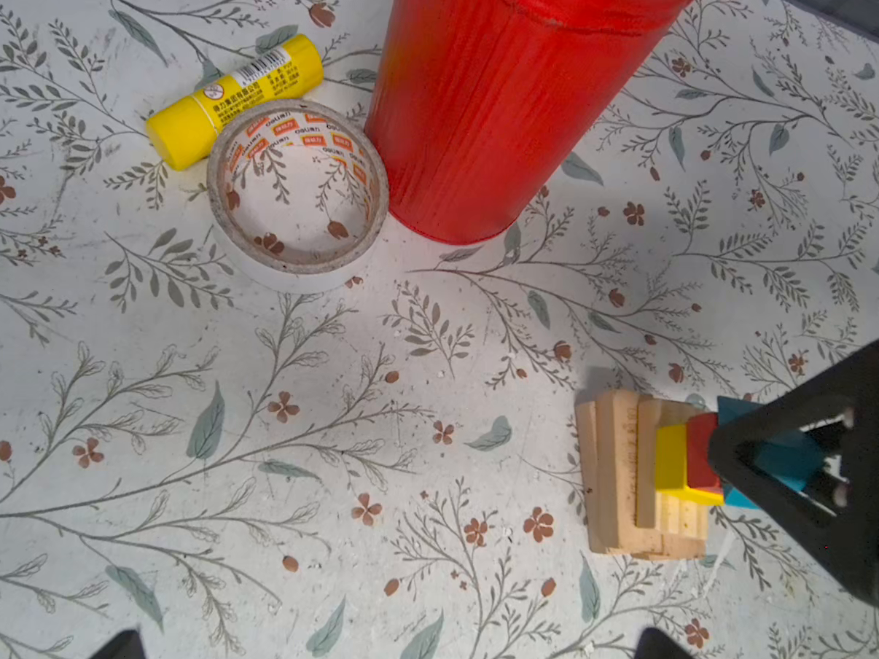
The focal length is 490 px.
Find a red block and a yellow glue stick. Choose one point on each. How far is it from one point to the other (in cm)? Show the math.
Red block: pixel (702, 455), depth ≈ 20.7 cm
Yellow glue stick: pixel (234, 99), depth ≈ 24.8 cm
Gap in the image plane ≈ 26.5 cm
Depth gap = 24.8 - 20.7 = 4.1 cm
Total distance = sqrt(gap in the image plane^2 + depth gap^2) = sqrt(26.5^2 + 4.1^2) = 26.8 cm
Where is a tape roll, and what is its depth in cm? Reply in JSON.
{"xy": [286, 278], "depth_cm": 24.0}
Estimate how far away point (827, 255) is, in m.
0.357
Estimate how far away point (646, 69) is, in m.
0.356
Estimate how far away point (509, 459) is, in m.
0.267
